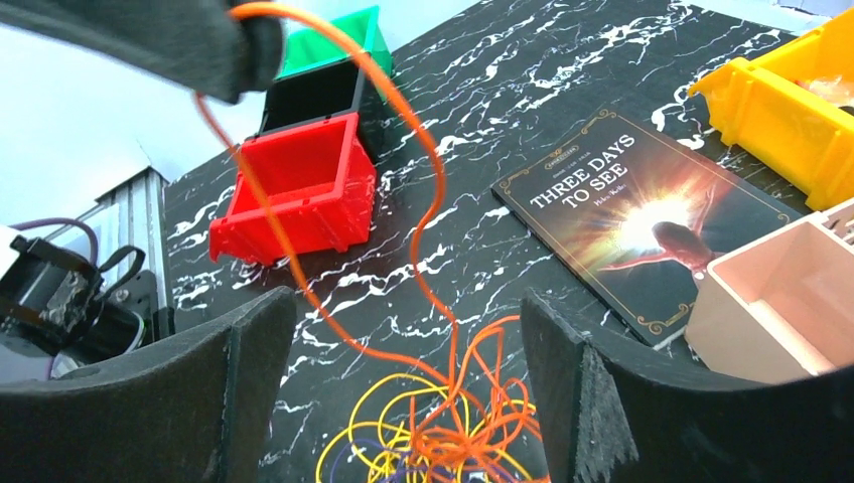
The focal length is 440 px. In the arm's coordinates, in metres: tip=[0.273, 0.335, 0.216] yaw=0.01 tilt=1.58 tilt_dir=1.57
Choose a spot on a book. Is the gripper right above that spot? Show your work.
Book: at (632, 206)
Where the gripper would land: (502, 452)
Offset right in the image: about 0.137 m
Offset up in the image: about 0.178 m
Image right, in the arm's axes = (cos(yaw), sin(yaw)) = (cos(0.01), sin(0.01)) = (1.000, 0.010)
Image up, in the arm's axes = (-sin(yaw), cos(yaw)) = (-0.010, 1.000)
Move = offset right * image right + offset up * image up = 0.137 * (1.000, 0.010) + 0.178 * (-0.010, 1.000) = (0.135, 0.179) m
New position = tip + move = (0.273, 0.335) + (0.135, 0.179) = (0.408, 0.514) m
Length of the move = sqrt(0.135^2 + 0.179^2) = 0.224 m
Lined up (within 0.02 m)? 0.224 >= 0.02, so no
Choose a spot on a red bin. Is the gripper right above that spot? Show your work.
Red bin: at (312, 166)
Where the gripper would land: (502, 452)
Offset right in the image: about -0.170 m
Offset up in the image: about 0.311 m
Image right, in the arm's axes = (cos(yaw), sin(yaw)) = (cos(0.01), sin(0.01)) = (1.000, 0.010)
Image up, in the arm's axes = (-sin(yaw), cos(yaw)) = (-0.010, 1.000)
Move = offset right * image right + offset up * image up = -0.170 * (1.000, 0.010) + 0.311 * (-0.010, 1.000) = (-0.173, 0.309) m
New position = tip + move = (0.273, 0.335) + (-0.173, 0.309) = (0.100, 0.644) m
Length of the move = sqrt((-0.173)^2 + 0.309^2) = 0.354 m
Lined up (within 0.02 m)? 0.354 >= 0.02, so no
